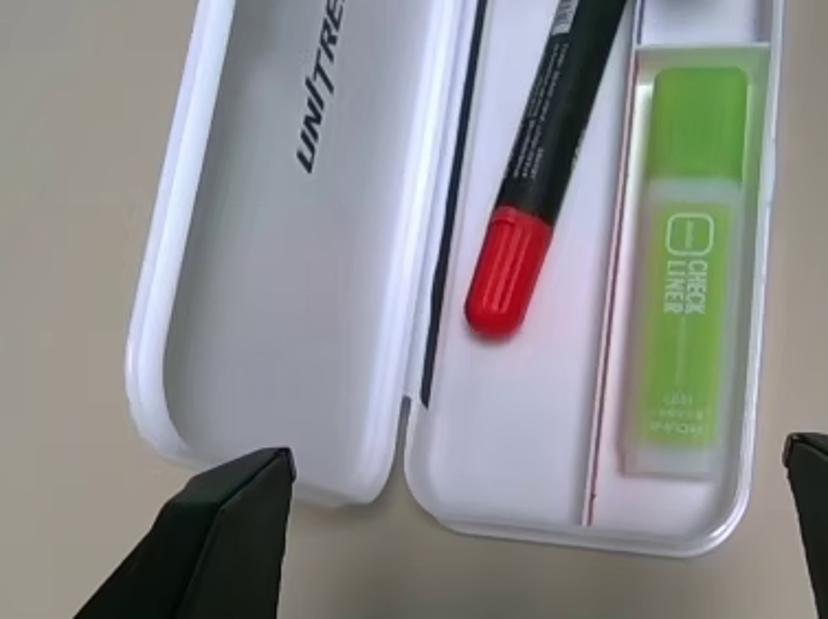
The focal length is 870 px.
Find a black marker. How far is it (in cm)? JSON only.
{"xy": [545, 126], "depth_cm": 23.5}
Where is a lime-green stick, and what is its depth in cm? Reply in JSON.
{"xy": [684, 284], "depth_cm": 22.0}
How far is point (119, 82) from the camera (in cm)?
28.0
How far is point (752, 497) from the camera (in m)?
0.216
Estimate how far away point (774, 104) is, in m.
0.236
